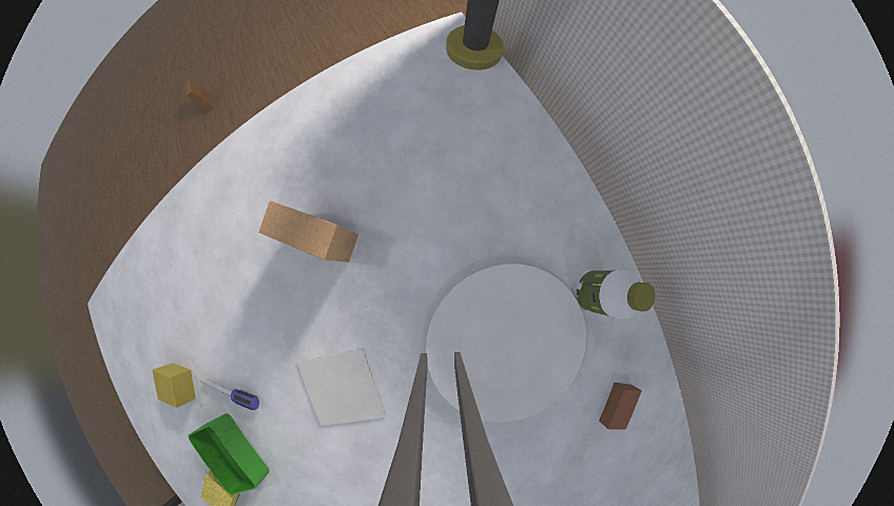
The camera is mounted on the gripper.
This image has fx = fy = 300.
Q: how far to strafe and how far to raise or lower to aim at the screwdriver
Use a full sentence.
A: Relative to where the gripper currently aims, the screwdriver lies 30.7 cm left and 18.7 cm down.
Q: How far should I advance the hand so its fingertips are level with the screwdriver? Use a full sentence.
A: The gripper's remaining advance to be level with the screwdriver is 19.8 cm.
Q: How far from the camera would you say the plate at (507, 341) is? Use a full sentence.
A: The estimated depth of the plate from the camera is 36.7 cm.
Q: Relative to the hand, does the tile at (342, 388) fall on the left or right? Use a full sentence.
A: To bring the tool in line with the tile at (342, 388), nudge it left.
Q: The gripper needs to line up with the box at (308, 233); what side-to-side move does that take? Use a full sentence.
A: Taken left-right from the claw, the box at (308, 233) is located 13.5 cm left.
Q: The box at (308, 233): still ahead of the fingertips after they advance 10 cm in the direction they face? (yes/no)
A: Yes.
